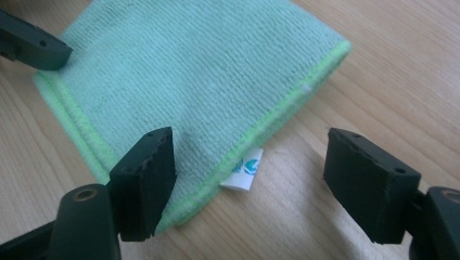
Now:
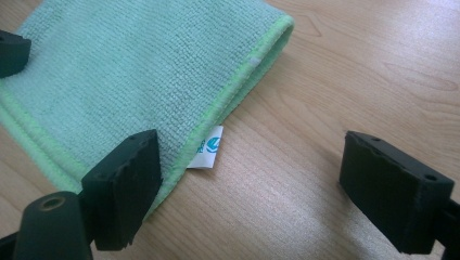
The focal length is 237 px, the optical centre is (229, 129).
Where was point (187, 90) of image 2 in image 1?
moved
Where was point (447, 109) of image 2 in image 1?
out of view
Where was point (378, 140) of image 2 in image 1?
on the gripper
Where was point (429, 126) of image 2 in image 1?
out of view
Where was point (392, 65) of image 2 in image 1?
out of view
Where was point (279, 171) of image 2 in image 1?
out of view
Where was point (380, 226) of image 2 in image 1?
on the gripper
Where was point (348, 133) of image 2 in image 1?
on the gripper
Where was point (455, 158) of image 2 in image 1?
out of view
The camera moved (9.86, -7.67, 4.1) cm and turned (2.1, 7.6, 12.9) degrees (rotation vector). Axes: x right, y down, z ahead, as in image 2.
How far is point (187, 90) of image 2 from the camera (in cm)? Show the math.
Same point in image 1: it moved, so can't triangulate
Depth by eye ≈ 9.5 cm
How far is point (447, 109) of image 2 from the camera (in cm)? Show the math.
Same point in image 1: out of view, so can't triangulate
Depth by eye ≈ 11.6 cm
